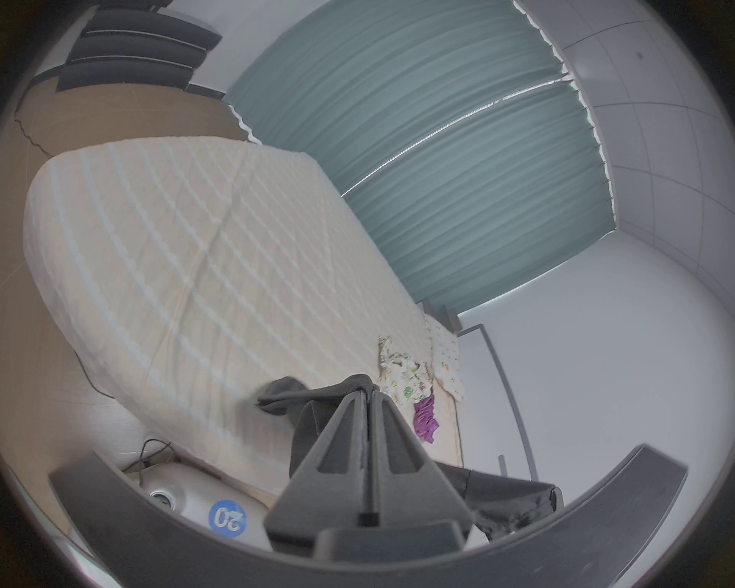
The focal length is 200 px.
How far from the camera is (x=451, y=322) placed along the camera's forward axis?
6.386 ft

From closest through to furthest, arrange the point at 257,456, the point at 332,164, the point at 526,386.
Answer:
1. the point at 257,456
2. the point at 526,386
3. the point at 332,164

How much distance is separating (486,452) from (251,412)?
1.378m

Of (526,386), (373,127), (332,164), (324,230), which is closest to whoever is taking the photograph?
(324,230)

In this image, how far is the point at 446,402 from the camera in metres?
1.237

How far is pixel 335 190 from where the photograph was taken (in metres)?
1.298

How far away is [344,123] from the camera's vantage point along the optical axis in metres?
1.321

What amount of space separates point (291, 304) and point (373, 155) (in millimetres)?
1513

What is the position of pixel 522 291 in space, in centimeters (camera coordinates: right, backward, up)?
(161.0, -172.4, 2.1)

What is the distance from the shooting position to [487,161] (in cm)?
129.9

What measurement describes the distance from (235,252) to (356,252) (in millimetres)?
726

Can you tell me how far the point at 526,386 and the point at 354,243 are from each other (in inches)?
59.74

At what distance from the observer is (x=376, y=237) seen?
181.5cm

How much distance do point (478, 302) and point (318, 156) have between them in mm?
2155

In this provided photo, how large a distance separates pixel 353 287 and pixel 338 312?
20.8 cm

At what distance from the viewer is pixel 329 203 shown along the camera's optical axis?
107.9 cm

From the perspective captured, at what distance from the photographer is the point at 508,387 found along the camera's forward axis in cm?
116.4

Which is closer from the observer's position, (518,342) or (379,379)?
(379,379)

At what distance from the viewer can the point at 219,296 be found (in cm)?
34.1

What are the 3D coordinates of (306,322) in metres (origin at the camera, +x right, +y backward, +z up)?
(-0.163, -0.524, -0.078)

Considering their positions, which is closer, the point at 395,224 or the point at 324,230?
the point at 324,230

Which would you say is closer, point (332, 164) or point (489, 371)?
point (489, 371)

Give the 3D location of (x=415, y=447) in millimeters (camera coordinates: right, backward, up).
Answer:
(16, -54, -51)
